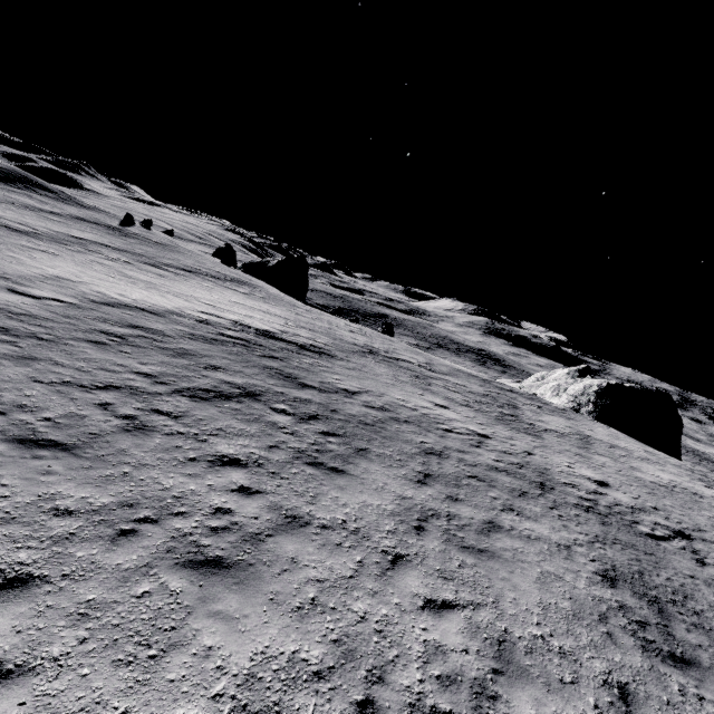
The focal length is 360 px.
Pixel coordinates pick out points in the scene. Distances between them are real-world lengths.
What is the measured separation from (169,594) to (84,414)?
16.3ft

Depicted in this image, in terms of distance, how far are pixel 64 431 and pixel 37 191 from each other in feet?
186

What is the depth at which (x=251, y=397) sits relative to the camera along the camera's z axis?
11.8 metres

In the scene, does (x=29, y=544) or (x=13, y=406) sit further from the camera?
(x=13, y=406)

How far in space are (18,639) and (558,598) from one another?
907 cm

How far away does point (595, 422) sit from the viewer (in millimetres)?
33000

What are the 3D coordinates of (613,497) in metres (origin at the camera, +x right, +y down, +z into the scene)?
(10.81, 5.91, 15.08)

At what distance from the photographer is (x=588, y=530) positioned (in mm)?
11305

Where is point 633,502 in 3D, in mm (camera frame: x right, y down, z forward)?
(11813, 6229, 15273)

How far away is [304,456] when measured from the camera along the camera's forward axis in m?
9.44

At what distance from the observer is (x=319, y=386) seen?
1531cm

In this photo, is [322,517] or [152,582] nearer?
[152,582]

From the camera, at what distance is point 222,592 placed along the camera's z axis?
5.13 meters

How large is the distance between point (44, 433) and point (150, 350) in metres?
5.96

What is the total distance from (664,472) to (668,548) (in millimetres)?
13353

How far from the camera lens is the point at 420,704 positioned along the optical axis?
15.2 feet

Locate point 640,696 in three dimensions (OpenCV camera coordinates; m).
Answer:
(4.75, 5.69, 5.98)

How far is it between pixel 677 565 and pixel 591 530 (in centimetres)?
274

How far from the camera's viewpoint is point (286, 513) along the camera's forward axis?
7.15 meters

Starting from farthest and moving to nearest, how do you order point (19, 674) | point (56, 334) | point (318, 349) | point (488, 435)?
point (318, 349)
point (488, 435)
point (56, 334)
point (19, 674)

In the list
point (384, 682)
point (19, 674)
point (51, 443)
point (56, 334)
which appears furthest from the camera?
point (56, 334)

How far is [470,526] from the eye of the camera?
9.12 metres

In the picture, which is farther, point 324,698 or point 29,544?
point 29,544
